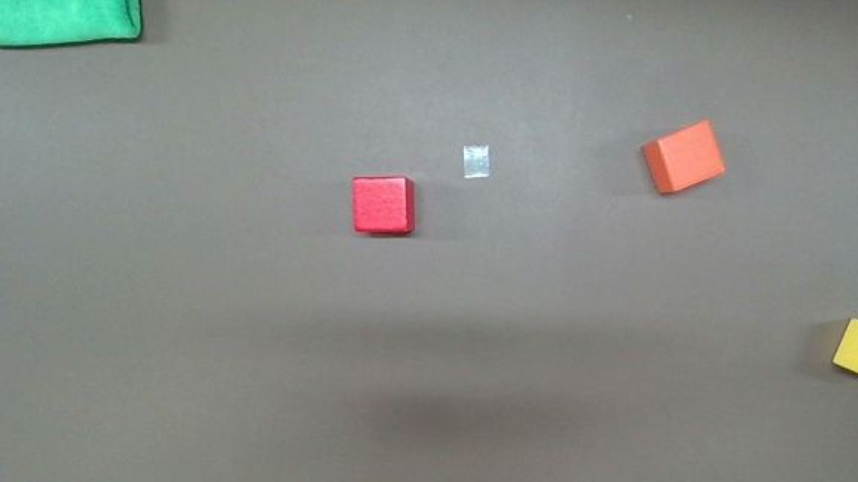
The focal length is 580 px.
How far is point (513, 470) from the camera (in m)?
0.609
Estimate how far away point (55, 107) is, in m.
0.551
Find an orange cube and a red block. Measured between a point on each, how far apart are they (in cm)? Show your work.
Orange cube: pixel (686, 156), depth ~ 51.2 cm
Red block: pixel (381, 197), depth ~ 52.2 cm
Gap in the image plane ~ 27.5 cm
Depth gap = 52.2 - 51.2 = 1.0 cm
Distance = sqrt(gap in the image plane**2 + depth gap**2) = sqrt(27.5**2 + 1.0**2) = 27.5 cm
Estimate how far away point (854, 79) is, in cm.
54.5
